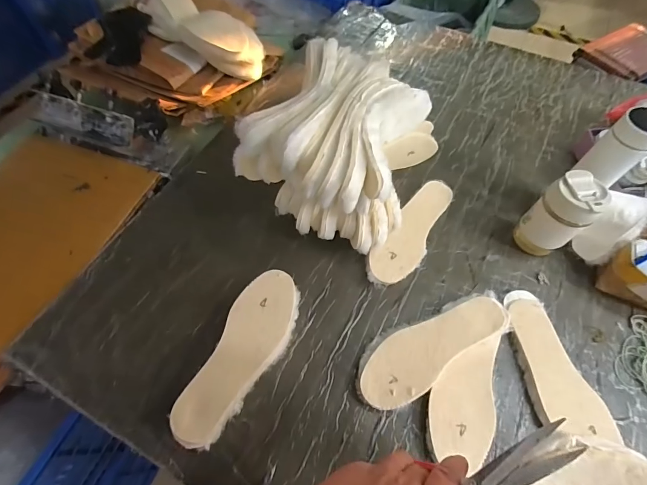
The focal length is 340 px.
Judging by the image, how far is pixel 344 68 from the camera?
511 millimetres

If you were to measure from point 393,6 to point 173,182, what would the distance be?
3.509ft

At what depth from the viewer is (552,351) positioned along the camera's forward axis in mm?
534

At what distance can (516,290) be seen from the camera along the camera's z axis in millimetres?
586

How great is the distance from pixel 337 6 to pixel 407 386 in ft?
3.576

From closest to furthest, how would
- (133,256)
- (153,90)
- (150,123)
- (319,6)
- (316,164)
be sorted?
(316,164) → (133,256) → (150,123) → (153,90) → (319,6)

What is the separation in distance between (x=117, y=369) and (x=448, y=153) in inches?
29.56

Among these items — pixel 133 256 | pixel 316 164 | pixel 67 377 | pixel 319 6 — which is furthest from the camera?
pixel 319 6

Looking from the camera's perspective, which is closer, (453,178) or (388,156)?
(388,156)

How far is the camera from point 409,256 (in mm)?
612

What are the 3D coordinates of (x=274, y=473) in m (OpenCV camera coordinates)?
(-0.065, 0.311, 0.457)

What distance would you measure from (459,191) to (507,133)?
21.9 centimetres

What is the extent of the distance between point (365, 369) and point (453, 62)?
0.820 metres

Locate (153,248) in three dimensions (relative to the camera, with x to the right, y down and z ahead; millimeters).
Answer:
(-308, 10, 616)

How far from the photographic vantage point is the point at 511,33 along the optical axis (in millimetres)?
2181

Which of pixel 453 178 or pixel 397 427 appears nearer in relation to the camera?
pixel 397 427

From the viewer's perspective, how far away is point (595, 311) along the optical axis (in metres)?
0.589

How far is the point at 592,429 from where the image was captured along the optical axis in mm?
478

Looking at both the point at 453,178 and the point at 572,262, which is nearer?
the point at 572,262

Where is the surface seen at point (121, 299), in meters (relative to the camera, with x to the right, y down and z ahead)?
(-0.339, 0.095, 0.570)

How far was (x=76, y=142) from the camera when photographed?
2.539 feet

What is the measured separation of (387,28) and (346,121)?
0.668 meters

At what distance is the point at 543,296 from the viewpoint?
1.958ft
